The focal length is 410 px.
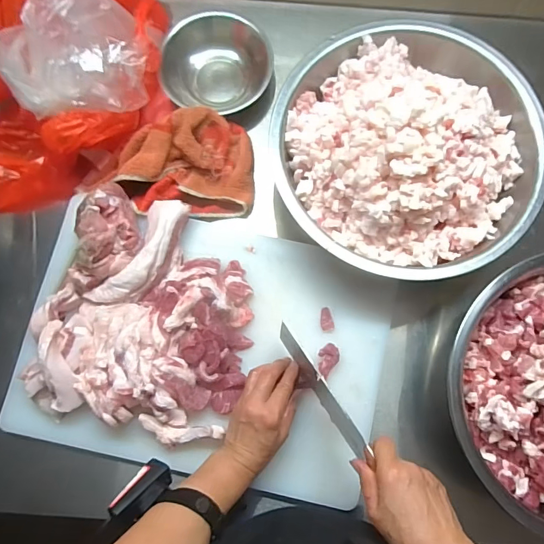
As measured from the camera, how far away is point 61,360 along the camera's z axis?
0.515m

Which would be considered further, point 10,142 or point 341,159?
point 10,142

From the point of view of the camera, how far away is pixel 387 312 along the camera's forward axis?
0.546 m

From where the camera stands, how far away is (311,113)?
1.720 ft

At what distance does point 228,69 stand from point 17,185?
13.95 inches

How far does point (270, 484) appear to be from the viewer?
0.495 meters

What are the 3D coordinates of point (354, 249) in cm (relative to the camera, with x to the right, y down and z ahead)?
(10.4, -2.6, 51.5)

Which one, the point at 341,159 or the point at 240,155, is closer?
the point at 341,159

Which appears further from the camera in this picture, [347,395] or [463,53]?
[463,53]

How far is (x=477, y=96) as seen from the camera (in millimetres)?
527

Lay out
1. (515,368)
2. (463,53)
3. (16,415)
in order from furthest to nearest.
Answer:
(463,53) > (16,415) > (515,368)

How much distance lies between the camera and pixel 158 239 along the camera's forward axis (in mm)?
543

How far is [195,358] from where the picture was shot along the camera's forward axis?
1.685 feet

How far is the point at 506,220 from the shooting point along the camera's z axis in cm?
53.6

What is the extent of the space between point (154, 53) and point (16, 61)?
16.5 cm

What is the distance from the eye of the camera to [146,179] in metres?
0.572

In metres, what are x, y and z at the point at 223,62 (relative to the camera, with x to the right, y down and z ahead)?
(-0.072, -0.318, 0.659)

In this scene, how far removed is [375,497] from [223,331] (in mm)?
262

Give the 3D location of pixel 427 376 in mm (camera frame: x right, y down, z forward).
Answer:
(243, 164, 615)

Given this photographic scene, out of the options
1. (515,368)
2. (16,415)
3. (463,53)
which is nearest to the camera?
(515,368)

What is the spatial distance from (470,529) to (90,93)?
2.518 ft

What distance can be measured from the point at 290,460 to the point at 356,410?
106 mm

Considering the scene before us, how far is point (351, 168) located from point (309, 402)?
11.84 inches
